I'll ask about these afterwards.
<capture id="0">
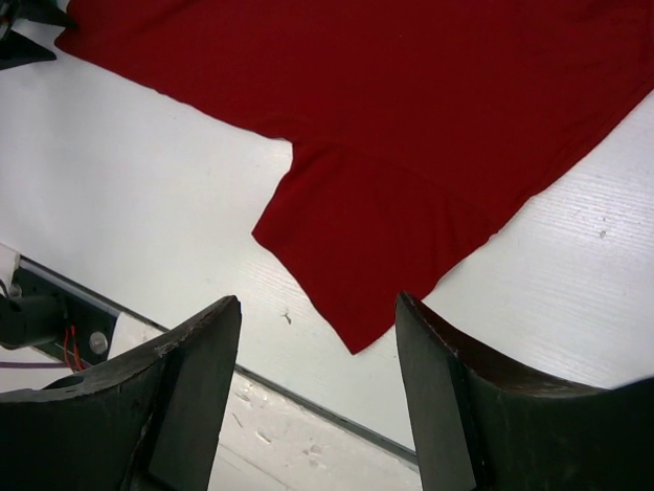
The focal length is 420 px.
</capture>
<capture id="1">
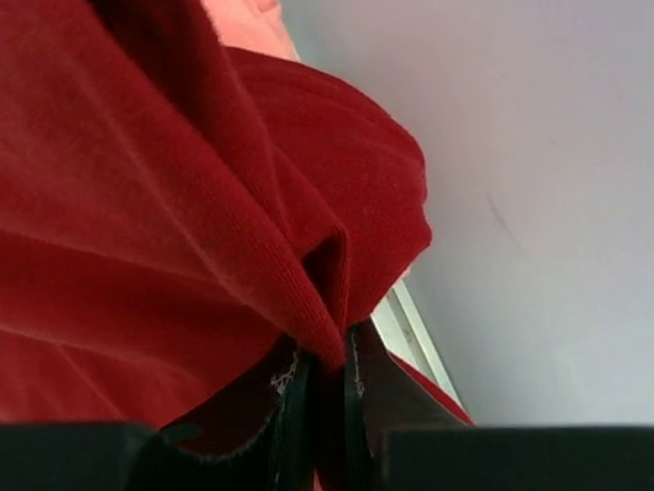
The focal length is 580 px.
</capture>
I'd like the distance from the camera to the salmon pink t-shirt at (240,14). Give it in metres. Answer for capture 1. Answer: 0.309m
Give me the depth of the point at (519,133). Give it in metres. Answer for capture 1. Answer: 0.302m
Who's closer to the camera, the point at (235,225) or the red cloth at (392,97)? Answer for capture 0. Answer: the red cloth at (392,97)
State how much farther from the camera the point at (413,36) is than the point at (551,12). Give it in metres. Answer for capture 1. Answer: 0.071m
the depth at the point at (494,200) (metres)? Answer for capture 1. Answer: 0.335m
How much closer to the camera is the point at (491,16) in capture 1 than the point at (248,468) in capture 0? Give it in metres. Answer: 0.162m
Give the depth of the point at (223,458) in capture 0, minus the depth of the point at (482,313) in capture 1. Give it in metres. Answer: 0.072m
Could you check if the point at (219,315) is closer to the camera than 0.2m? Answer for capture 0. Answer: yep
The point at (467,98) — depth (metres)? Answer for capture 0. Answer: 0.337m
